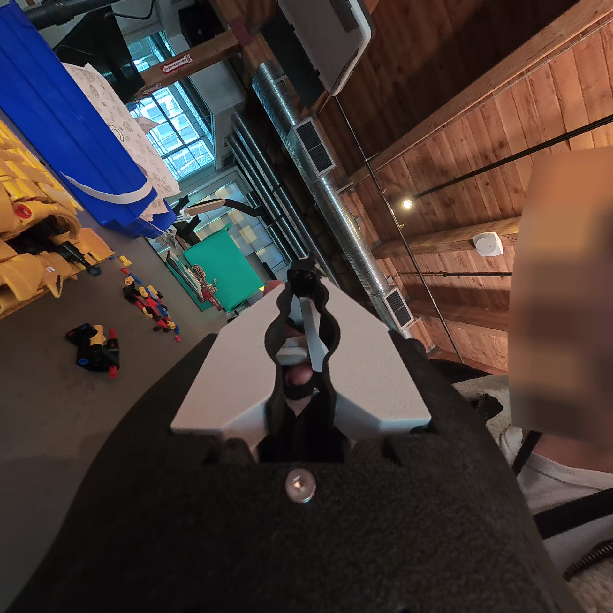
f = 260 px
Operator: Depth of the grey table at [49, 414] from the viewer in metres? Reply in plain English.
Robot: Roughly 0.130 meters from the viewpoint.
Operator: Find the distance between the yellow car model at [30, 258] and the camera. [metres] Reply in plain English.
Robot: It's about 0.112 meters away.
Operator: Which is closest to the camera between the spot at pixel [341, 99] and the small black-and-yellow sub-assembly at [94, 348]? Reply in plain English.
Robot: The small black-and-yellow sub-assembly at [94, 348], it seems.
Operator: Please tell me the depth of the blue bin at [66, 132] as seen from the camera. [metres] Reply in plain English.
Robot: 0.374 meters from the camera.
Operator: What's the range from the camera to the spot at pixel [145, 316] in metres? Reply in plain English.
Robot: The camera is 0.326 meters from the spot at pixel [145, 316].
